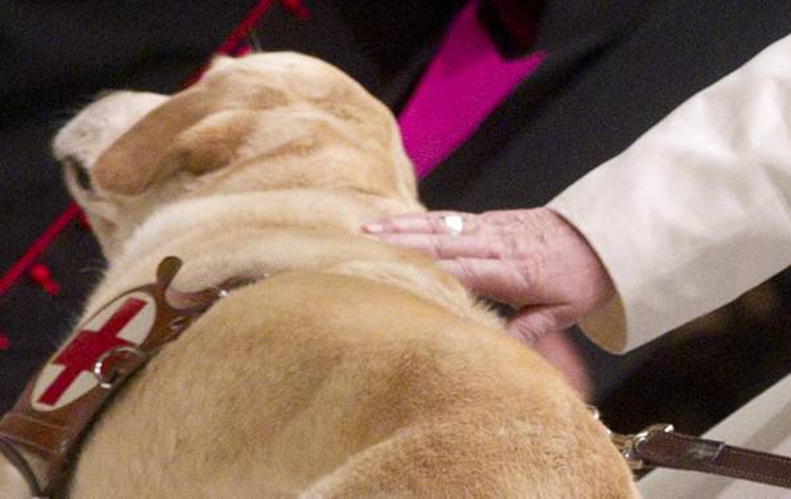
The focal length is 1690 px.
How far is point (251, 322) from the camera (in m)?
0.94
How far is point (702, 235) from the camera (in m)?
1.29
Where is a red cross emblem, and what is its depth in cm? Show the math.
Pixel: (92, 349)
Opposite edges: (34, 405), (149, 297)
Apparent size = √((149 - 34)² + (405 - 297)²) = 158 px
True size ≈ 9.5 cm
Distance = focal length × true size / apparent size = 1690 × 9.5 / 158 = 101.6 cm
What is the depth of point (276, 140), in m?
1.19
